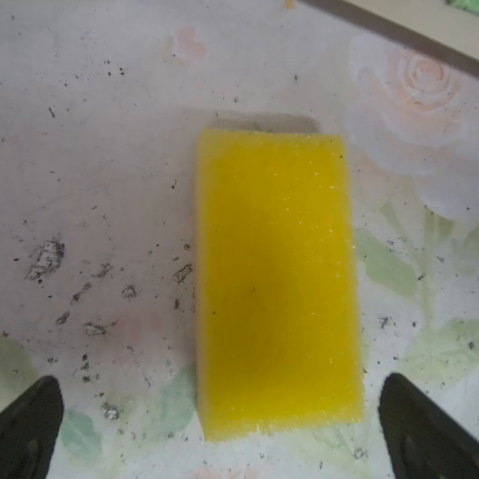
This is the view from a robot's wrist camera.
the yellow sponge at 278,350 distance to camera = 5 inches
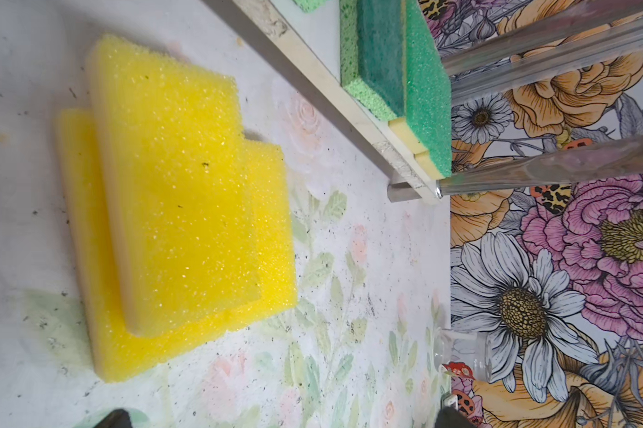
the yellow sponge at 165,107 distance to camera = 5 inches
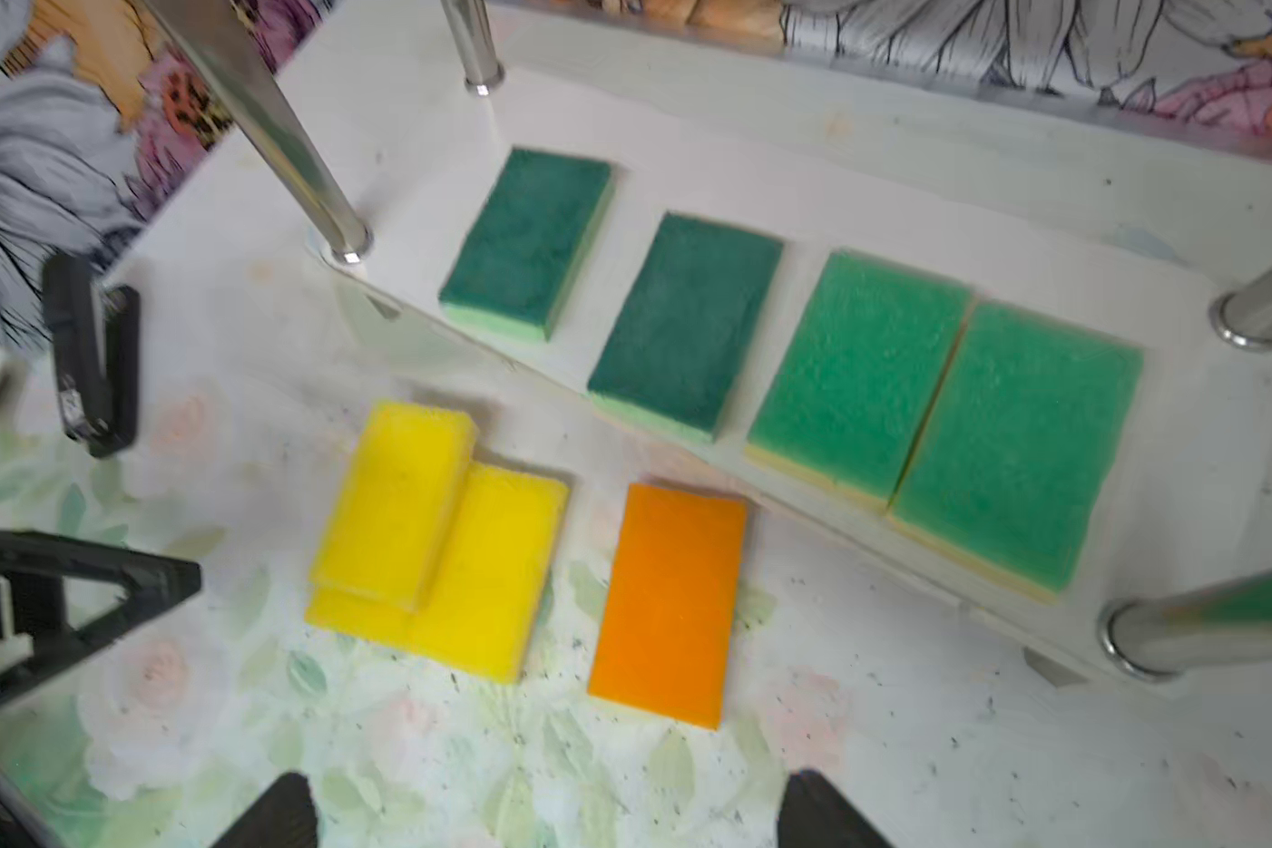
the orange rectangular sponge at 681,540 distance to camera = 14 inches
